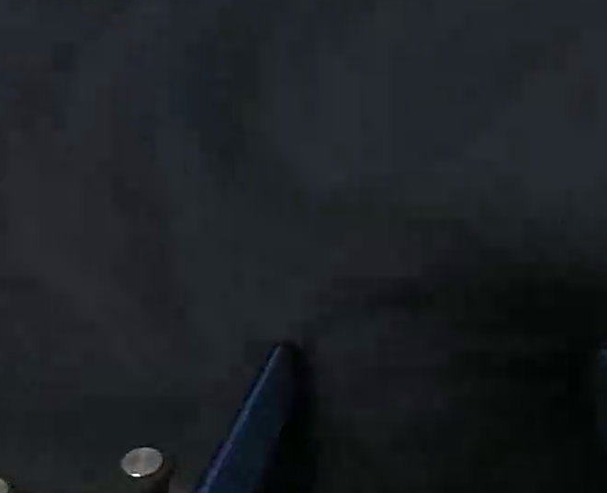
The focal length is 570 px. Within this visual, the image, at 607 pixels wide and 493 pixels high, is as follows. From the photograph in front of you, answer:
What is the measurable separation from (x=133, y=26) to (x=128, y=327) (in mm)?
119

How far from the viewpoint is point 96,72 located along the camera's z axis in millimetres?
193

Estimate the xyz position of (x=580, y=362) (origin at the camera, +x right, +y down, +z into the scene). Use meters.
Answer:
(0.060, 0.027, 0.113)

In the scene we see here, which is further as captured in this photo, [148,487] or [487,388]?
[487,388]

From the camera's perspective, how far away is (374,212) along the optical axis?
0.142m

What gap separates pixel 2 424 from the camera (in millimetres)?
137

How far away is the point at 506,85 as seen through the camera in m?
0.154

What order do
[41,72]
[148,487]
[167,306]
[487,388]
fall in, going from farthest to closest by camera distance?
[41,72] → [167,306] → [487,388] → [148,487]

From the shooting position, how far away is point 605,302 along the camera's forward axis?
4.59 inches

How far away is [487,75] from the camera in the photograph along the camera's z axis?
15.7cm

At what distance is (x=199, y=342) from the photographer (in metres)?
0.136

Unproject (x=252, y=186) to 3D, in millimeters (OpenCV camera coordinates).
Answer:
(-14, -16, 153)

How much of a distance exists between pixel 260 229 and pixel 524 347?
0.072 metres

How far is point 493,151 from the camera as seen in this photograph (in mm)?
141

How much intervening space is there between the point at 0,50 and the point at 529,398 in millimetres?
245

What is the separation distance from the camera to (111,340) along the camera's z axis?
139 millimetres

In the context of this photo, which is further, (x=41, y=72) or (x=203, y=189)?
(x=41, y=72)

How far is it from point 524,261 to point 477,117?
0.150ft

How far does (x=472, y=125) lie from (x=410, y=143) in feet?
0.059

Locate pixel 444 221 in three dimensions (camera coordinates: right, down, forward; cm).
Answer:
(3.4, -0.6, 13.5)

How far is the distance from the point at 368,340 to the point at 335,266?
21 millimetres

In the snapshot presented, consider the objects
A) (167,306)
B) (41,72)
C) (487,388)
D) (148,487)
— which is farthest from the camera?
(41,72)
